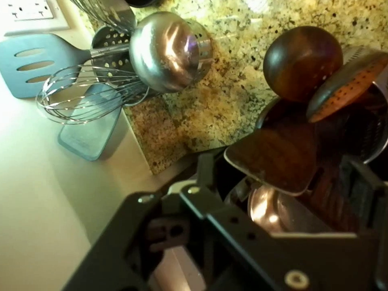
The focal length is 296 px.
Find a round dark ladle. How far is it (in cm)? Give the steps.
Pixel: (303, 63)
Opposite edges: (278, 36), (320, 82)
Size in the image = √((320 − 278)² + (82 − 36)²) = 62 px
Physical size ≈ 5.8 cm
Distance from the camera = focal length × physical size ÷ size in the image = 296 × 5.8 ÷ 62 = 27.7 cm
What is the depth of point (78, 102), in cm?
46.0
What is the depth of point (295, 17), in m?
0.465
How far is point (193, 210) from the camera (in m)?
0.106
